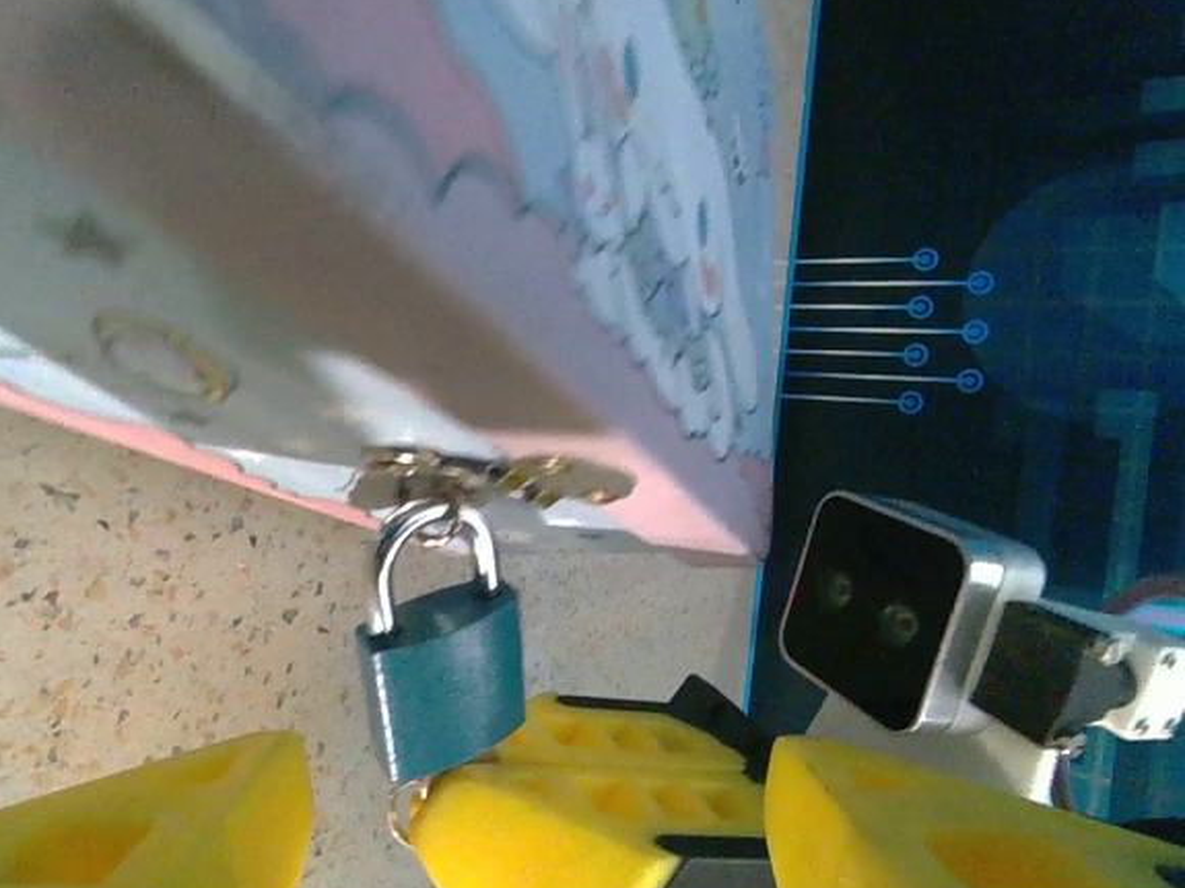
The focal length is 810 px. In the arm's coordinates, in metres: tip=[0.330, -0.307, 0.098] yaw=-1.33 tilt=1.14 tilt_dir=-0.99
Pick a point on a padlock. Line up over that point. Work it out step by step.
Padlock: pixel (439, 652)
Going straight down, the gripper lands at: (72, 651)
Error right in the picture ≈ 0.013 m
Error up in the picture ≈ 0.006 m
Picture right, in the arm's axes = (cos(yaw), sin(yaw)) = (cos(-1.33), sin(-1.33)) = (0.238, -0.971)
Picture up, in the arm's axes = (-sin(yaw), cos(yaw)) = (0.971, 0.238)
Move = error right · picture right + error up · picture up = 0.013 · (0.238, -0.971) + 0.006 · (0.971, 0.238) = (0.009, -0.011) m
Target = tip + move = (0.330, -0.307) + (0.009, -0.011) = (0.339, -0.318) m
Distance to move = √(0.009² + (-0.011)²) = 0.014 m
Already lined up (within 0.02 m)? 0.014 < 0.02, so yes
